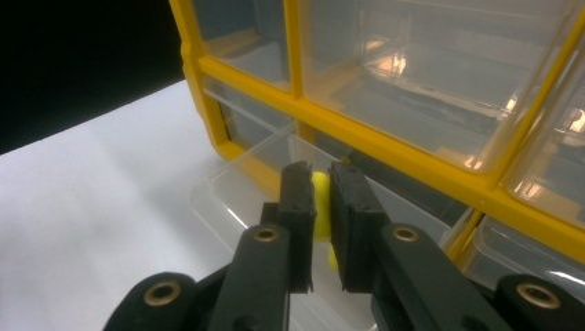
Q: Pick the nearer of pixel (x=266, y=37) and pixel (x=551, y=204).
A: pixel (x=551, y=204)
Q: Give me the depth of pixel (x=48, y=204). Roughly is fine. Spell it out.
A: three hundred seventeen millimetres
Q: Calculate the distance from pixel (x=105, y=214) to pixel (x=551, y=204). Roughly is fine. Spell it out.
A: three hundred forty-four millimetres
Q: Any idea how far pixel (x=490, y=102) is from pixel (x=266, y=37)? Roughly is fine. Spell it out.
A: one hundred thirty-six millimetres
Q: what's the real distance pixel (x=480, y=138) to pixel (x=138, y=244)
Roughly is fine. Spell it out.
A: two hundred seventy-five millimetres
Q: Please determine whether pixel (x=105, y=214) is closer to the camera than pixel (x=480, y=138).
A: no
